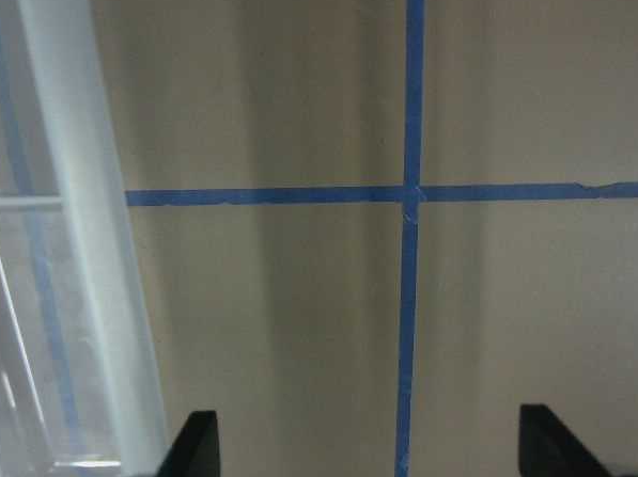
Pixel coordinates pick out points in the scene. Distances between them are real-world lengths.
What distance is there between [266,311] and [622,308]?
0.771ft

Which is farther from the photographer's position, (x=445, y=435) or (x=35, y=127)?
(x=445, y=435)

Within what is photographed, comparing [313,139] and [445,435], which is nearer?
[313,139]

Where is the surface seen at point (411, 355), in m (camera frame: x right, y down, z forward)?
(0.063, 0.080, 0.337)

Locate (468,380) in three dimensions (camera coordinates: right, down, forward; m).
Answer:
(0.104, 0.098, 0.342)

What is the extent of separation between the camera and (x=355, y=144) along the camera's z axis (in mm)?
295

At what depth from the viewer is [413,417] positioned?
1.157ft

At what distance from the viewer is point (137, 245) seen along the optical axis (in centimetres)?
31.7

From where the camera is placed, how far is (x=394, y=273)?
1.048 feet

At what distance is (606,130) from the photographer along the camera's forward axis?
0.948ft

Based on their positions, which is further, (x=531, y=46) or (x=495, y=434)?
(x=495, y=434)

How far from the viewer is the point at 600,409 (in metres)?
0.347

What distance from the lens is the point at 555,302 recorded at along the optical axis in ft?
1.059

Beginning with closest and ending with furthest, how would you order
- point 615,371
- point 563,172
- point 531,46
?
point 531,46, point 563,172, point 615,371

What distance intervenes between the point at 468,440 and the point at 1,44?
39.2cm

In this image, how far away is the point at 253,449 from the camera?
364 mm

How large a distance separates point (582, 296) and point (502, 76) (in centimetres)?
15.2

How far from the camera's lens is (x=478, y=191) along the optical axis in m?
0.302

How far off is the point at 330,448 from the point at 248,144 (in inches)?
8.88

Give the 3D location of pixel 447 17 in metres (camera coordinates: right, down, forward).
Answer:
(0.071, -0.122, 0.273)

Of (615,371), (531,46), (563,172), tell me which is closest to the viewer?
(531,46)

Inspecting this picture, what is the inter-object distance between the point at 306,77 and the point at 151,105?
0.092m

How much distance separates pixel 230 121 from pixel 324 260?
0.338 feet
